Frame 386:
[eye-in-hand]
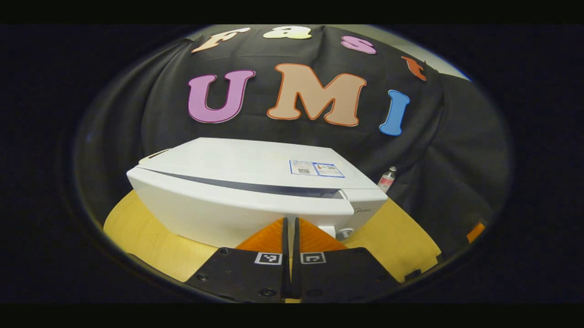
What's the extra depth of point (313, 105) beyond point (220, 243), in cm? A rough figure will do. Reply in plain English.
From the camera, point (313, 105) is more distant than point (220, 243) by 30 cm.
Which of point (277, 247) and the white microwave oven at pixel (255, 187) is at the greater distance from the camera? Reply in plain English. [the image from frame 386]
Of point (277, 247) and the white microwave oven at pixel (255, 187), the one farther from the camera is the white microwave oven at pixel (255, 187).
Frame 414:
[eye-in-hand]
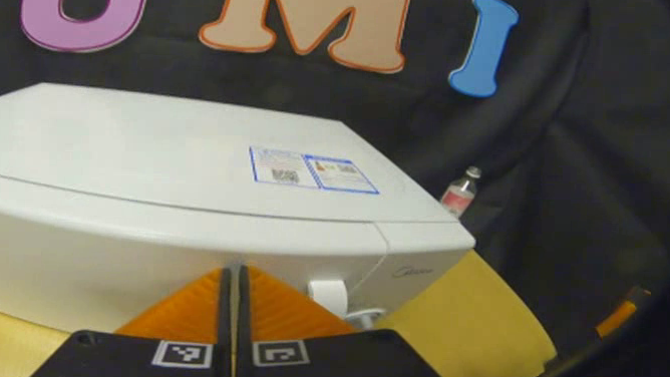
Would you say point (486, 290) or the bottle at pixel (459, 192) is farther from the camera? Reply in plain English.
Of point (486, 290) and the bottle at pixel (459, 192), the more remote from the camera is the bottle at pixel (459, 192).
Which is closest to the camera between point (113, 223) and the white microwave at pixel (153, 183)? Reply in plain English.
Weighing point (113, 223) against the white microwave at pixel (153, 183) for camera distance, the nearer is point (113, 223).
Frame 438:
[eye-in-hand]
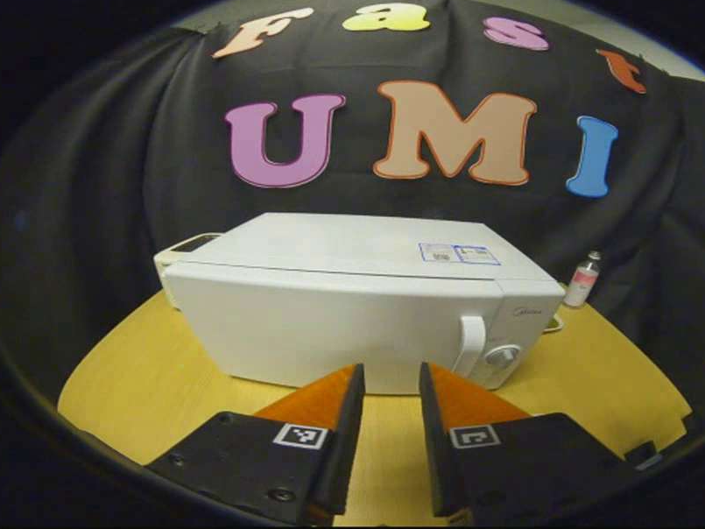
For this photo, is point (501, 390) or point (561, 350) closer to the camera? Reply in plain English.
Between point (501, 390) and point (561, 350), the one closer to the camera is point (501, 390).
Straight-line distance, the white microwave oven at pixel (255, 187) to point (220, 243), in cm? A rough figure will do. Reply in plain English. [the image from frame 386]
The direct distance between the white microwave oven at pixel (255, 187) and point (220, 243) works out to 14 cm.
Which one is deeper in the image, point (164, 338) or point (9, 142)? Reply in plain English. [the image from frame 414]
Of point (9, 142) and point (164, 338), the one sitting further away is point (9, 142).
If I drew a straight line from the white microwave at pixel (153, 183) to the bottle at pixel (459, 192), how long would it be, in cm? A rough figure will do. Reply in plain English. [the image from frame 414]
The actual distance between the white microwave at pixel (153, 183) and the bottle at pixel (459, 192) is close to 60 cm.
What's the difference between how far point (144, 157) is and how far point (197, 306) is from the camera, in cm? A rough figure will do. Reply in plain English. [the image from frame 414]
Taking point (197, 306) as the reference, point (144, 157) is farther away by 6 cm.
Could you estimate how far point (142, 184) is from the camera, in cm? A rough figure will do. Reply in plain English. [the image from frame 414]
The estimated depth of point (142, 184) from the camera is 14 cm.
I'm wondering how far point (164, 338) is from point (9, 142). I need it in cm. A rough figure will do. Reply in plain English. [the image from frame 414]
Between point (9, 142) and point (164, 338), the distance is 17 cm.
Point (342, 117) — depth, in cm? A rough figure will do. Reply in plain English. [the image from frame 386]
The picture puts point (342, 117) at a depth of 51 cm.
